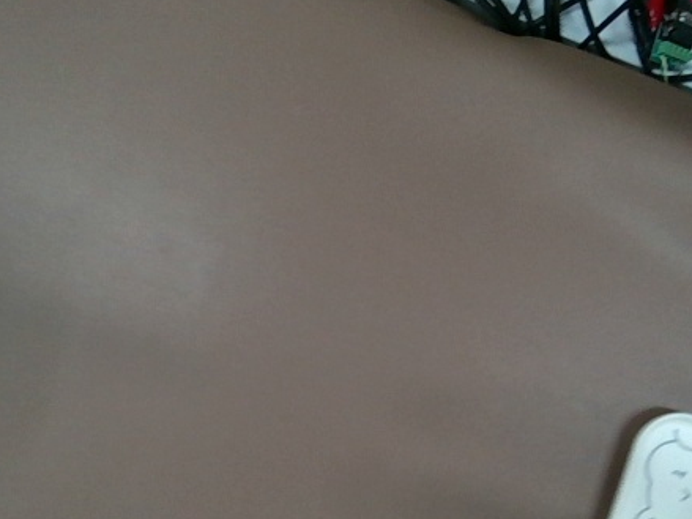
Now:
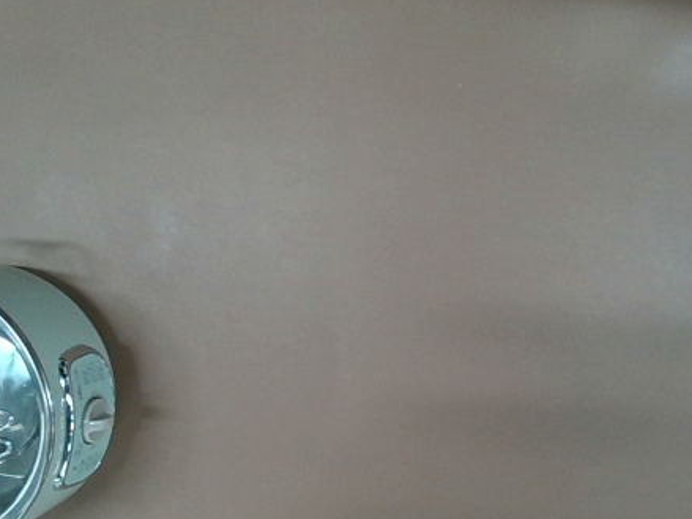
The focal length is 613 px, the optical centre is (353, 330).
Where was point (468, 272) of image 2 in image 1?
[247, 341]
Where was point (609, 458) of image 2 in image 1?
out of view
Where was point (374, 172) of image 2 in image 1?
[164, 182]
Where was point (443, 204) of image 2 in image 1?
[239, 247]
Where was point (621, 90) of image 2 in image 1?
[496, 173]
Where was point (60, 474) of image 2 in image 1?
out of view
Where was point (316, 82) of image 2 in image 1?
[125, 52]
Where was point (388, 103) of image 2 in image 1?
[206, 103]
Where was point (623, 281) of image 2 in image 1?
[437, 409]
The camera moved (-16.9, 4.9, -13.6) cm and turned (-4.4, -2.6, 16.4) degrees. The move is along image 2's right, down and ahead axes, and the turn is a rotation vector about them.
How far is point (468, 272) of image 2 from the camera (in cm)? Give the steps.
In image 1: (247, 341)
Lens distortion: small
Without the rotation = (247, 341) rotated by (4.4, 2.6, -16.4) degrees = (276, 320)
Disparity in x = 276 − 468 = -192 px
Pixels from centre = 276 − 353 = -77 px
Depth = (focal length × move right − pixels from centre × move ahead) / disparity = (613 × (-16.9) − (-77) × (-13.6)) / (-192) = (-10359.7 − 1047.2) / (-192) = -11406.9 / (-192) = 59.4 cm
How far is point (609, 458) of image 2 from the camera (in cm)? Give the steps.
In image 1: out of view, so can't triangulate
Estimated depth ≈ 60.3 cm
